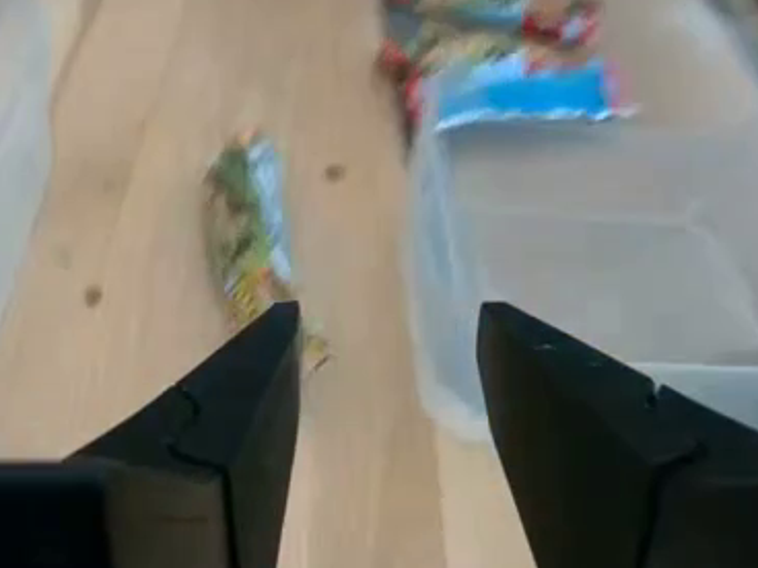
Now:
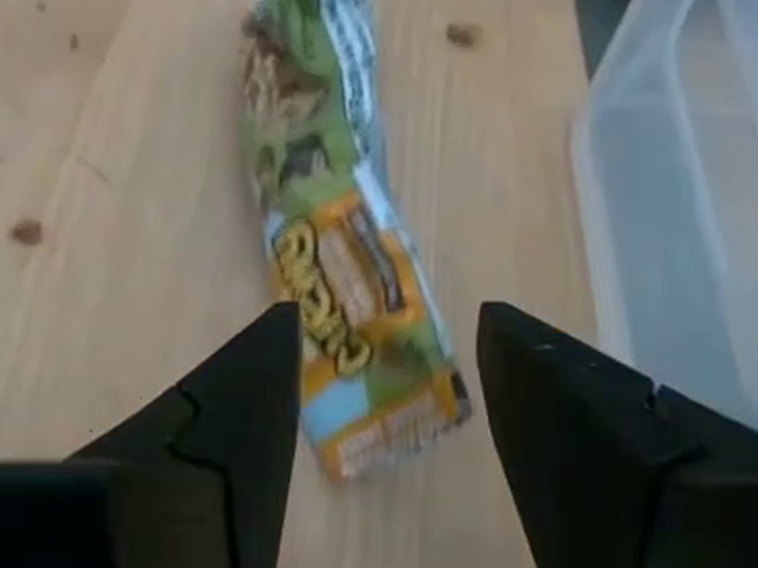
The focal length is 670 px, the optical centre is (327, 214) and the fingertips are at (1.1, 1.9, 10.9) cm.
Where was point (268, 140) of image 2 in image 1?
[226, 239]
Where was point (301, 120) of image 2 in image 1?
[242, 227]
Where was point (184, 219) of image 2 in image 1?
[179, 285]
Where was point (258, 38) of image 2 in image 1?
[216, 183]
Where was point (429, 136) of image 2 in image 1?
[315, 231]
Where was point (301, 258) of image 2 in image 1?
[245, 297]
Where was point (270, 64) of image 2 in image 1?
[224, 197]
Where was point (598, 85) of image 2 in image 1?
[412, 197]
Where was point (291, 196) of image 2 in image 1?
[238, 267]
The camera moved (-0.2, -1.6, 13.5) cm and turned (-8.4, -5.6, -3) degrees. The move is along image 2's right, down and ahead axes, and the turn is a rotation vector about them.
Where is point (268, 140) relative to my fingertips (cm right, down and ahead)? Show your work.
In image 1: (226, 239)
Lens distortion: small, but the parallax is too slight for a reliable depth
Depth ~ 14.7 cm
Right of the camera = (x - centre x) * depth / focal length = (268 - 327) * 14.7 / 670 = -1.3 cm
Down from the camera = (y - centre y) * depth / focal length = (140 - 214) * 14.7 / 670 = -1.6 cm
Offset = (right, down, depth) - fingertips = (-1.3, -1.6, 14.7) - (1.1, 1.9, 10.9) = (-2.4, -3.5, 3.8) cm
Would closing now pinch that exact spot? no
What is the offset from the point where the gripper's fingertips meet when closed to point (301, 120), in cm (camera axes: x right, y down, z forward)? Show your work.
In image 1: (242, 227)
Lens distortion: small
With the camera's turn undone = (242, 227) rotated by (8.4, 5.6, 3) degrees = (310, 126)
Parallax in x = 310 - 301 = 9 px, too small to triangulate
Depth ~ 14.6 cm
Right of the camera = (x - centre x) * depth / focal length = (301 - 327) * 14.6 / 670 = -0.6 cm
Down from the camera = (y - centre y) * depth / focal length = (120 - 214) * 14.6 / 670 = -2.0 cm
Offset = (right, down, depth) - fingertips = (-0.6, -2.0, 14.6) - (1.1, 1.9, 10.9) = (-1.7, -3.9, 3.7) cm
Would closing now pinch that exact spot? no
